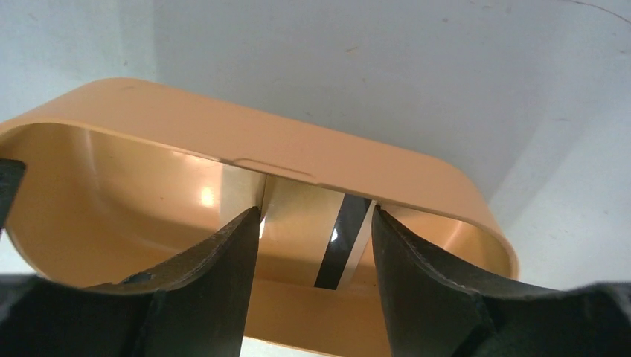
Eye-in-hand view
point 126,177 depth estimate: 6 in
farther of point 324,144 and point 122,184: point 122,184
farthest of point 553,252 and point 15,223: point 553,252
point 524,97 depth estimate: 5 in
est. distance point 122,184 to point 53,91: 4 in
